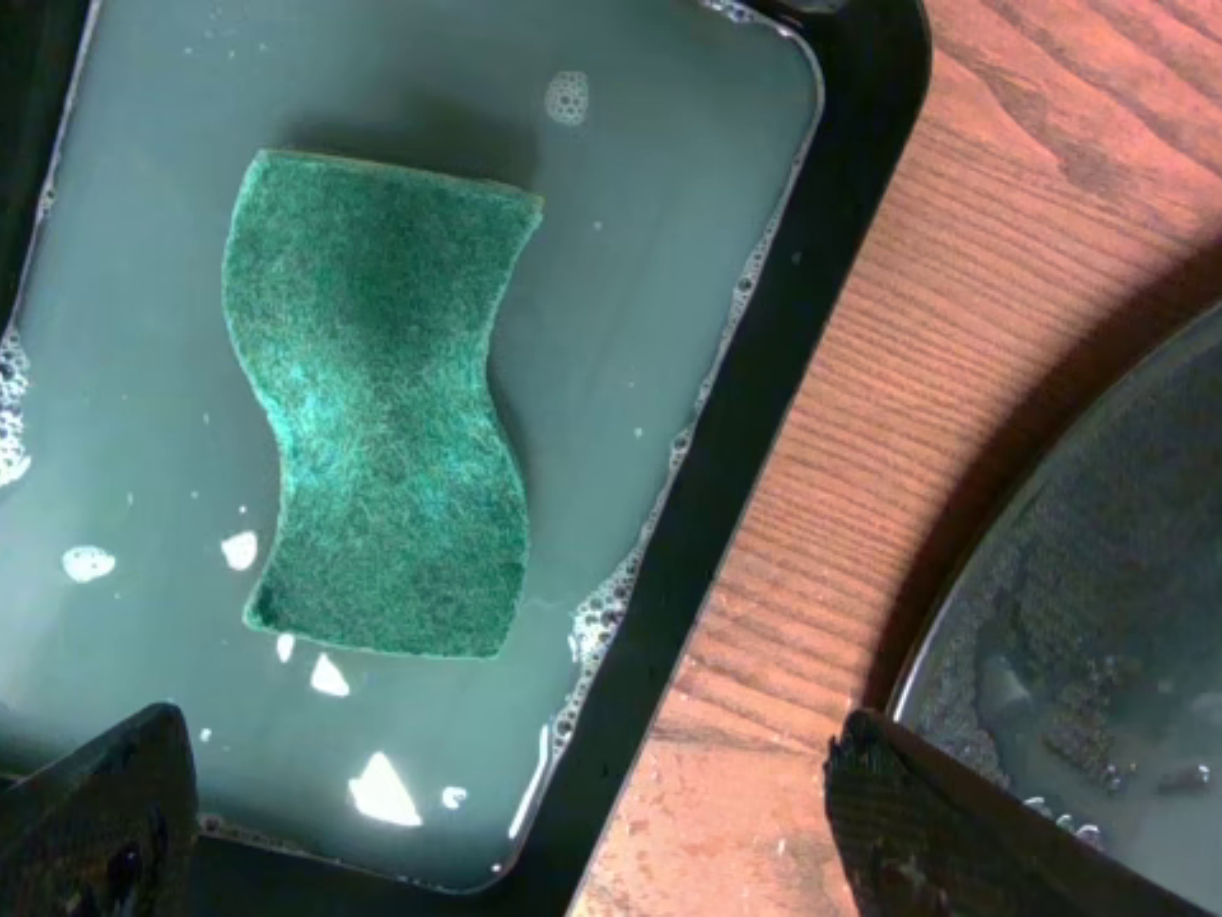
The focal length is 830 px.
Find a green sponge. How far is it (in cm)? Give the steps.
Position in the image: (372, 245)
Endpoints: (368, 648), (384, 167)
Size in pixels = √((384 − 368)² + (648 − 167)²) = 481 px
True size ≈ 10.4 cm
Depth = focal length × true size / size in pixels = 830 × 10.4 / 481 = 17.9 cm
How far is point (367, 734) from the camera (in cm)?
23.7
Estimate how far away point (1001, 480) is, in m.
0.243
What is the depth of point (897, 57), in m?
0.182
